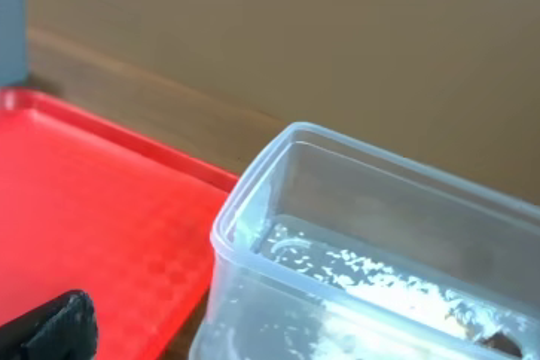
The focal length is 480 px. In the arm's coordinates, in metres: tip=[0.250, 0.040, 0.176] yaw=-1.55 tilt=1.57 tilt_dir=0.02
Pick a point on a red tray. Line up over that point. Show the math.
Red tray: at (26, 204)
Where the gripper would land: below the picture
Error right in the picture ≈ -0.176 m
Error up in the picture ≈ 0.235 m
Picture right, in the arm's axes = (cos(yaw), sin(yaw)) = (cos(-1.55), sin(-1.55)) = (0.021, -1.000)
Picture up, in the arm's axes = (-sin(yaw), cos(yaw)) = (1.000, 0.021)
Move = error right × picture right + error up × picture up = -0.176 × (0.021, -1.000) + 0.235 × (1.000, 0.021) = (0.231, 0.181) m
Target = tip + move = (0.250, 0.040) + (0.231, 0.181) = (0.481, 0.221) m
Distance to move = √(0.231² + 0.181²) = 0.293 m
Lined up to begin with (within 0.02 m)? 0.293 ≥ 0.02, so no
